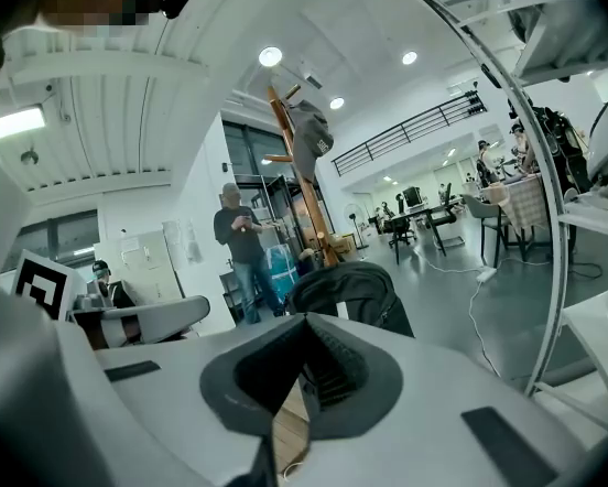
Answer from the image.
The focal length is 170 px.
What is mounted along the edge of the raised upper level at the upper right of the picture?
It is a dark metal railing.
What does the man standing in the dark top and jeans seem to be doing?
He seems to be looking down at something he is holding in his hands.
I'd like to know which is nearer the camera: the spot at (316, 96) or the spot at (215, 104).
The spot at (215, 104)
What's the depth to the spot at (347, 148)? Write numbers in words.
Nineteen feet
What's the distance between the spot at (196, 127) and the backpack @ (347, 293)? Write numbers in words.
Seven feet
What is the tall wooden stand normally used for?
It is normally used for hanging up things like hats, coats and bags.
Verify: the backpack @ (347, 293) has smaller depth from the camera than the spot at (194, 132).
Yes
